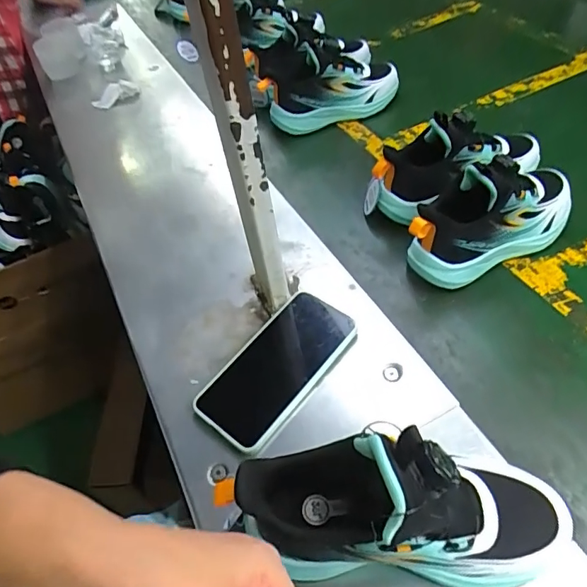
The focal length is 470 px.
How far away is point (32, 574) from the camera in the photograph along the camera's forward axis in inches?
8.18

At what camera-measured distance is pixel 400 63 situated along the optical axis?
34.39 inches

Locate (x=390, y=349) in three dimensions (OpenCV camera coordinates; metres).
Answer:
(0.092, 0.053, 0.450)

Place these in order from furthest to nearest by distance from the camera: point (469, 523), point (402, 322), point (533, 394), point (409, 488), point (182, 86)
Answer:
point (182, 86) > point (402, 322) > point (533, 394) > point (469, 523) > point (409, 488)

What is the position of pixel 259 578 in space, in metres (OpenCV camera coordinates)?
(-0.016, 0.133, 0.223)

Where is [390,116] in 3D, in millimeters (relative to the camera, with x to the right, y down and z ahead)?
(160, -294, 787)

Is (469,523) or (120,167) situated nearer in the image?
(469,523)

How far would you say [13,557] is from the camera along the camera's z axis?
210 millimetres

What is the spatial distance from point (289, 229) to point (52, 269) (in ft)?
2.04

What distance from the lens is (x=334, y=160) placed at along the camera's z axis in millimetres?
705

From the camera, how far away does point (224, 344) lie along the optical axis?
0.47m

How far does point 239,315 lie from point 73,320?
673mm

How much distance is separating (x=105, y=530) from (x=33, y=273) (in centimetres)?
84.8

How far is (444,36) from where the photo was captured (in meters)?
0.91

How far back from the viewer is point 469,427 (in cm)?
39.2

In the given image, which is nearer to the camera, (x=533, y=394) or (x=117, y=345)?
(x=533, y=394)

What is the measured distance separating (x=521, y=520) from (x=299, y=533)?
0.476ft

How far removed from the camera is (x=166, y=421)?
43.1cm

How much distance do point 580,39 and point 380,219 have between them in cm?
90.9

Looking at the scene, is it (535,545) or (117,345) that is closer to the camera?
(535,545)

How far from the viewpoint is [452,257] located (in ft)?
1.60

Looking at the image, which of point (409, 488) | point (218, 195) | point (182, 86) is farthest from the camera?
point (182, 86)

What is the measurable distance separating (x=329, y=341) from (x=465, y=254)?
6.65 inches
